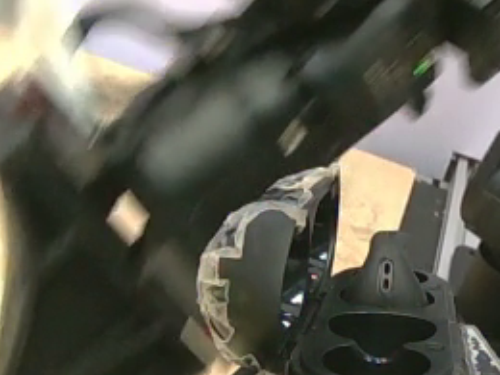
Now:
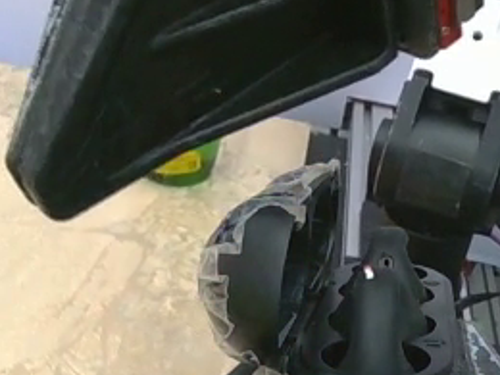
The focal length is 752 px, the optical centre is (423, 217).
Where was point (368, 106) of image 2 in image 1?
[471, 163]
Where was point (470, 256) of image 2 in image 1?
out of view
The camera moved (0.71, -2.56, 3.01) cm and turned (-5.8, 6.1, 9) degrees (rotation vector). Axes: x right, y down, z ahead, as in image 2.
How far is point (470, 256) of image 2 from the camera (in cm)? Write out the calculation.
Same point in image 1: out of view, so can't triangulate
Estimated depth ~ 55.3 cm
